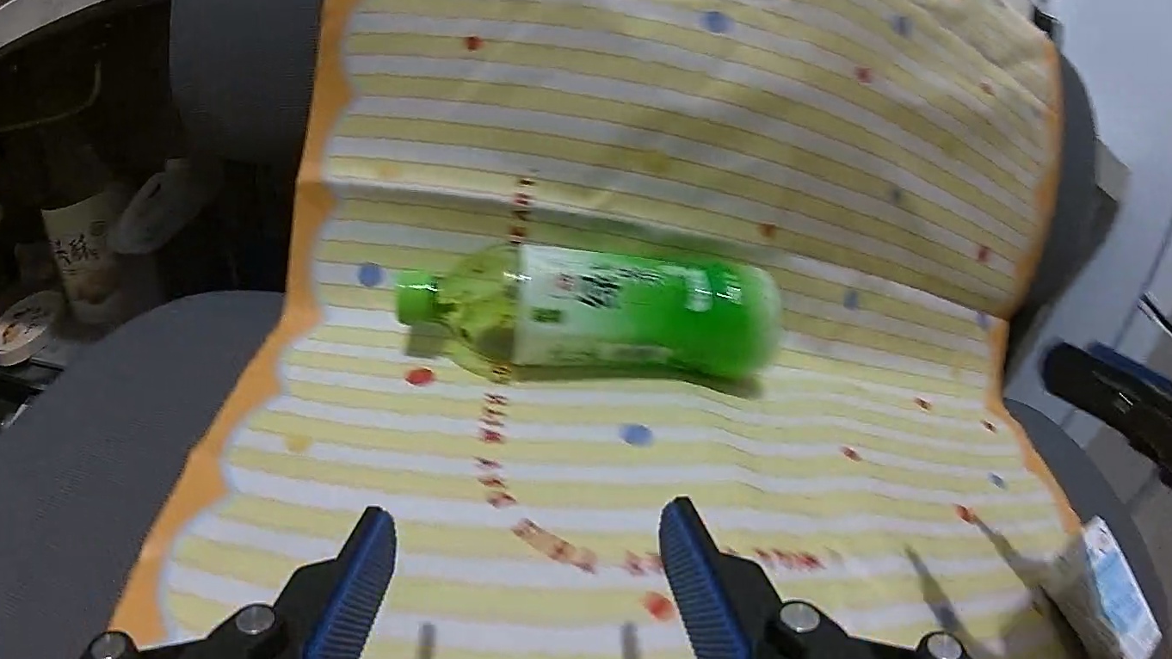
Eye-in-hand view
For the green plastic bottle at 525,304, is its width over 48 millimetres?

Yes.

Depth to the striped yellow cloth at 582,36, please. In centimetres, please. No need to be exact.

26

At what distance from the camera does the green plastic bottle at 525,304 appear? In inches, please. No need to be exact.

10

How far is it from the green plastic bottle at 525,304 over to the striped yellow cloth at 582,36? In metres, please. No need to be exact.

0.16

